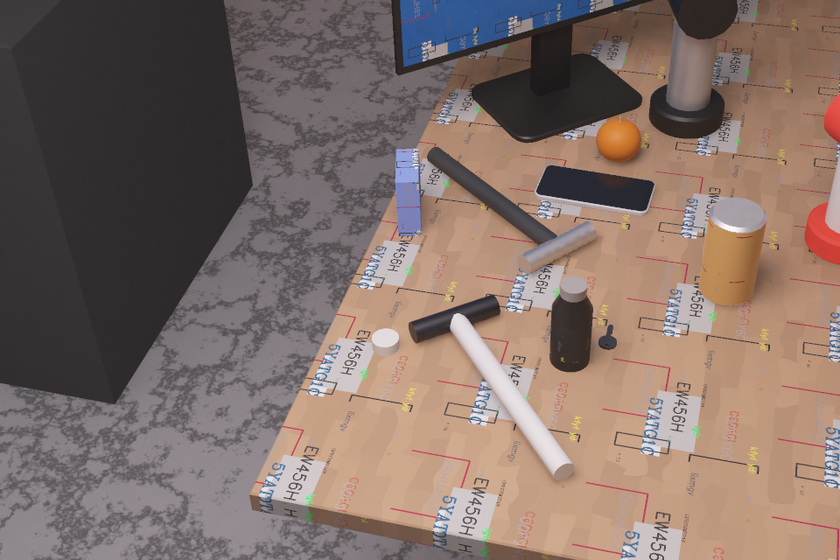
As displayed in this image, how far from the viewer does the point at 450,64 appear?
368.8 centimetres

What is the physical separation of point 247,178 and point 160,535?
3.672ft

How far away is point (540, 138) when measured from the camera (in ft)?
5.806

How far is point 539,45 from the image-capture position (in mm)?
1789

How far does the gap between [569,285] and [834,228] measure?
1.321ft

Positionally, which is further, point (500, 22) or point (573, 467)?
point (500, 22)

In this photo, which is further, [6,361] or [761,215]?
[6,361]

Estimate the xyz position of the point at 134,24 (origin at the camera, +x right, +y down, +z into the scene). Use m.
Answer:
(-0.582, -0.521, 2.491)

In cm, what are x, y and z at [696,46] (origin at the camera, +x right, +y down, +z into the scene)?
(38.0, -32.1, 168.5)

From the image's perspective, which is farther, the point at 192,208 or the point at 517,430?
the point at 192,208

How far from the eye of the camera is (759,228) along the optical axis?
141.4cm

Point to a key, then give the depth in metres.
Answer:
[608, 339], 1.449 metres

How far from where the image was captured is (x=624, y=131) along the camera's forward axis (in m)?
1.688

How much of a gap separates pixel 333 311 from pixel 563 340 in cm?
152.2

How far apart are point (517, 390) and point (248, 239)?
1817 millimetres

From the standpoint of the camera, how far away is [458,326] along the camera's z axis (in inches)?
56.96

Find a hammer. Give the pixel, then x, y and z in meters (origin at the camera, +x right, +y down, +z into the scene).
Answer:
(516,216), at (0.127, -0.083, 1.603)

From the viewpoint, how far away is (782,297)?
4.918 ft

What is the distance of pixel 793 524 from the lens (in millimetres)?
1240
